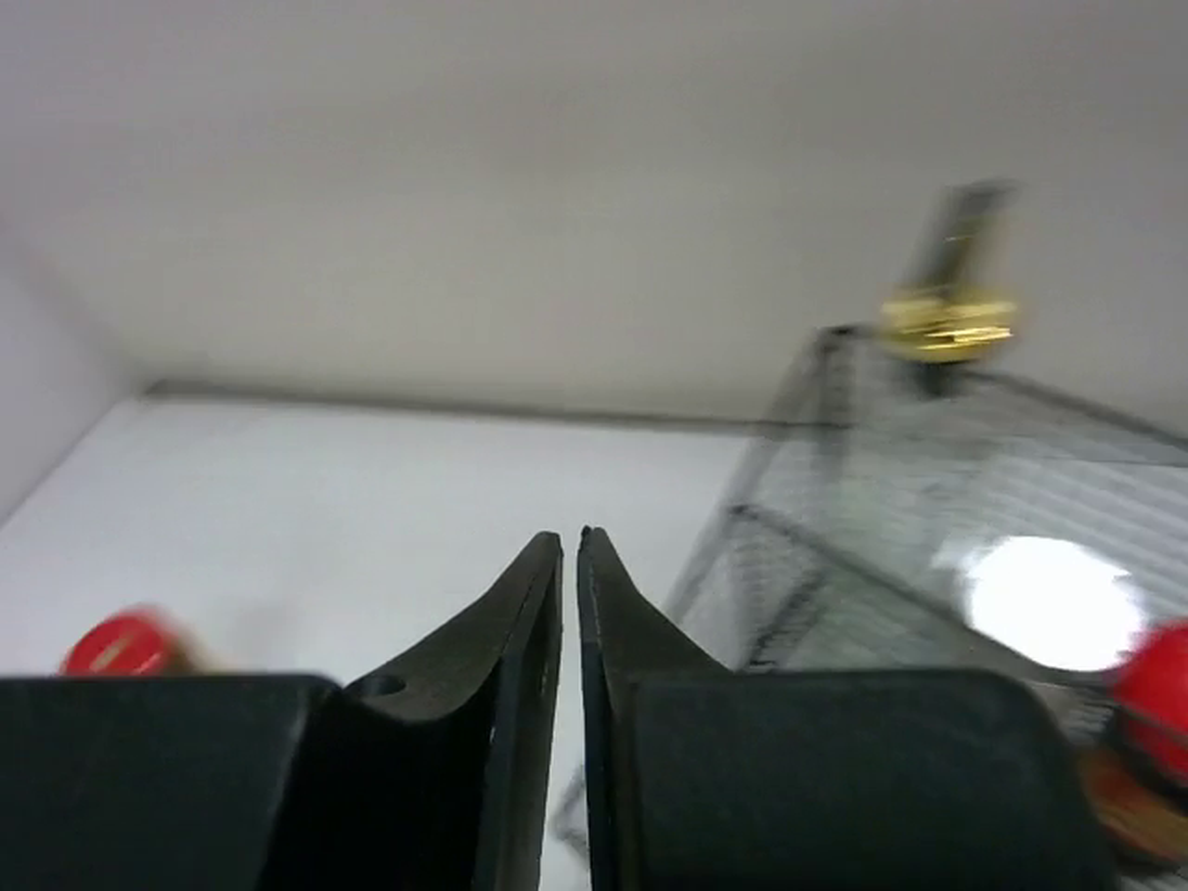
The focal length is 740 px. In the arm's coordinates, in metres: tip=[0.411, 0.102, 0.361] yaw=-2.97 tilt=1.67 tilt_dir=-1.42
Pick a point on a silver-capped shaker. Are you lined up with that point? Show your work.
Silver-capped shaker: pixel (1047, 593)
Where the gripper would land if lowered vertically: below the picture
Offset right in the picture ≈ 0.147 m
Offset up in the picture ≈ 0.065 m
Picture right, in the arm's axes = (cos(yaw), sin(yaw)) = (cos(-2.97), sin(-2.97)) = (-0.985, -0.171)
Picture up, in the arm's axes = (-sin(yaw), cos(yaw)) = (0.171, -0.985)
Move = offset right · picture right + offset up · picture up = 0.147 · (-0.985, -0.171) + 0.065 · (0.171, -0.985) = (-0.134, -0.089) m
Goal = tip + move = (0.411, 0.102) + (-0.134, -0.089) = (0.277, 0.013) m
Length of the move = √((-0.134)² + (-0.089)²) = 0.161 m
Lined up (within 0.02 m)? 0.161 ≥ 0.02, so no
